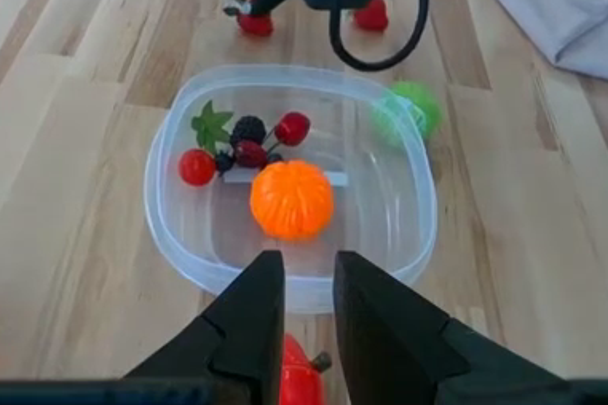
[request] To get the orange fruit at pixel [292, 193] onto the red fruit at pixel [292, 126], is the required image direction down or up?
[reply] Up.
[request] Which way along the left-right axis of the frame is the small red tomato at pixel [197, 166] from the hand?
[reply] Left.
[request] The red fruit at pixel [292, 126] is where the small red tomato at pixel [197, 166] has to end up. Which way does it move, left or right?
[reply] Right.
[request] Quick one: in the image, is the orange fruit at pixel [292, 193] right of the small red tomato at pixel [197, 166] or left of it?
[reply] Right.
